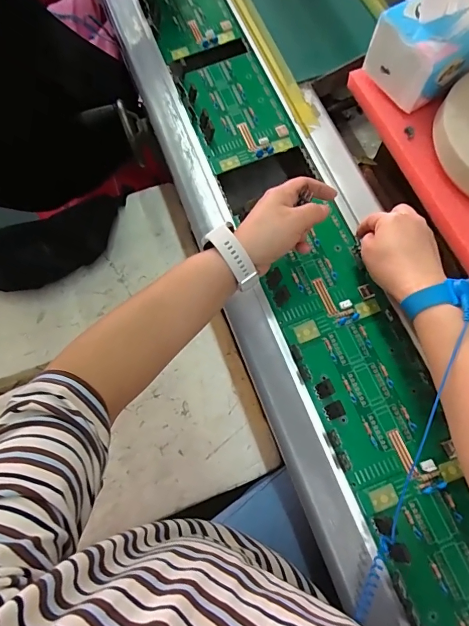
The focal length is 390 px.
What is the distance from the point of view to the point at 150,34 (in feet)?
1.926

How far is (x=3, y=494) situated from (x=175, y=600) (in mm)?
125

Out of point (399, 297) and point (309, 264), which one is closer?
point (399, 297)

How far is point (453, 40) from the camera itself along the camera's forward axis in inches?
15.69

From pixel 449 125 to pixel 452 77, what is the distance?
6.6 cm

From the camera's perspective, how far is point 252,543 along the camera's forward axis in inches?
14.87

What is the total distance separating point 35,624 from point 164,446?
417mm

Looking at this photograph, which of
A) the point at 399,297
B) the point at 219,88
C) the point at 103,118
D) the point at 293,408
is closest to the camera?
the point at 399,297

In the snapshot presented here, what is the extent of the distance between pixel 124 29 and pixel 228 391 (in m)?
0.572

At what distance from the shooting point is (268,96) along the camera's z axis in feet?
1.766

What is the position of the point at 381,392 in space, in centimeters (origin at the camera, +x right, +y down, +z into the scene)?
(15.3, 8.2, 40.6)

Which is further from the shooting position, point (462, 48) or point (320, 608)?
point (462, 48)

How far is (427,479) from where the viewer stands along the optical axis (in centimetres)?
37.6

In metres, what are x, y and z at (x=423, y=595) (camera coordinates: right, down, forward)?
(0.168, 0.252, 0.348)

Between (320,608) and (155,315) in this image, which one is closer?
(320,608)

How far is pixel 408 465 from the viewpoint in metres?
0.382

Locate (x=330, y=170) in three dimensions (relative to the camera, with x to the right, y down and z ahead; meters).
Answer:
(0.120, -0.179, 0.489)

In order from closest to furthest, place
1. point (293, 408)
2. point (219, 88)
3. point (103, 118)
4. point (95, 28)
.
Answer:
point (293, 408)
point (219, 88)
point (103, 118)
point (95, 28)

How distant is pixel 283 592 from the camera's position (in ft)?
0.932

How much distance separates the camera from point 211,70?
0.560 m

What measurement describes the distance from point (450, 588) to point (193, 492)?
356mm

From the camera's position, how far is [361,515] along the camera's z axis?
372 millimetres

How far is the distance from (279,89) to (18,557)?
1.872 ft
